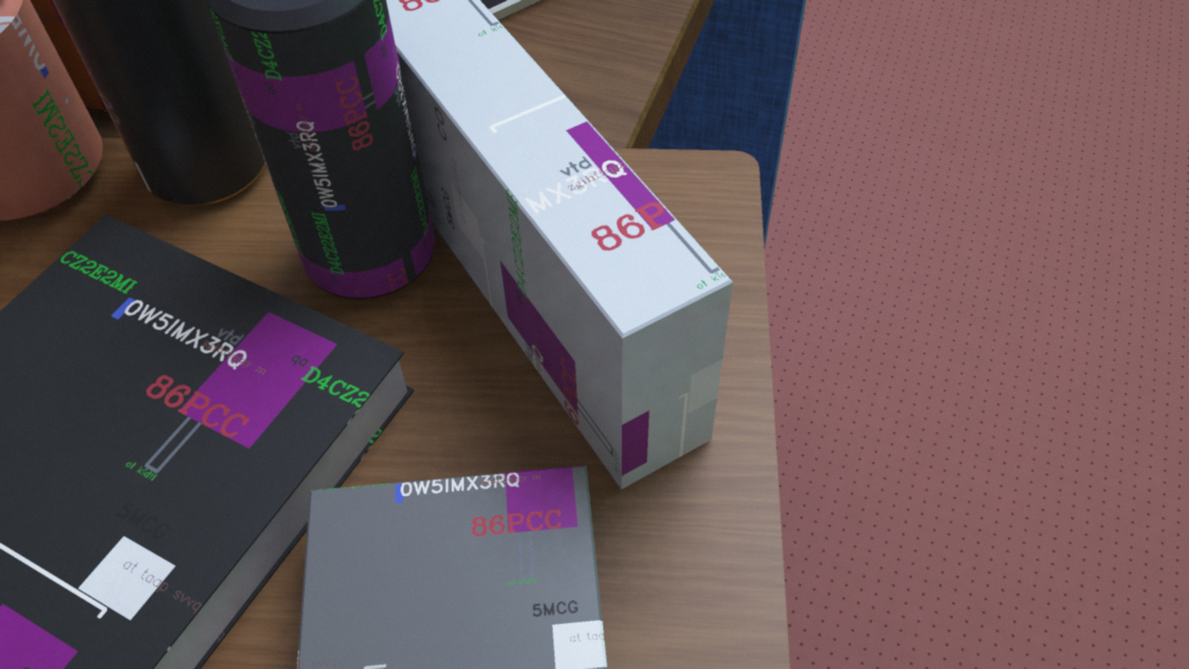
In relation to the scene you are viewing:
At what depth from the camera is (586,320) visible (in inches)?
12.56

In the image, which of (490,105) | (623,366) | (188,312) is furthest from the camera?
(188,312)

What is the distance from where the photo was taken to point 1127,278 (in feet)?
4.834

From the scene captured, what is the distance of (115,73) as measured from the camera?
1.283 ft

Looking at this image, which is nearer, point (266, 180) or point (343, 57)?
point (343, 57)

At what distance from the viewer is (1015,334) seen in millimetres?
1420

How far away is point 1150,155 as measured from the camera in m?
1.614

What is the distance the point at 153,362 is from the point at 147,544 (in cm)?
7.0

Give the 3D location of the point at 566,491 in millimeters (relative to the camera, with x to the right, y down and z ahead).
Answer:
(-9, 49, 338)

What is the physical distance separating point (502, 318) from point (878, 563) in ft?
3.073

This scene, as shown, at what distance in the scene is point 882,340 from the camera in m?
1.419

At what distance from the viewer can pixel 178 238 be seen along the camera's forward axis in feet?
1.446

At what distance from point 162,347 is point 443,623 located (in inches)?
5.86

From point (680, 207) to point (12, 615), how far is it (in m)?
0.280

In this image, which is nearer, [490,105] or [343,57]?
[343,57]

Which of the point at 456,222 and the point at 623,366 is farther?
the point at 456,222

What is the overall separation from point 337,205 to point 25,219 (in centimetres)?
16.7

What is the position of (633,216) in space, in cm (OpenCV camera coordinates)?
(1.2, -3.6, 32.4)

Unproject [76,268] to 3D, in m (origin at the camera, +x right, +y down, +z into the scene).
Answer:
(-0.193, -0.024, 0.400)

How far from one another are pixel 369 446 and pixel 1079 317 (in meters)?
1.284

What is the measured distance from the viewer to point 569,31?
0.519 m

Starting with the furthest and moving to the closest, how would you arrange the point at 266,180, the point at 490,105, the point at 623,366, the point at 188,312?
the point at 266,180 > the point at 188,312 > the point at 490,105 > the point at 623,366

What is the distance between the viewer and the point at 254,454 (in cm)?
35.1
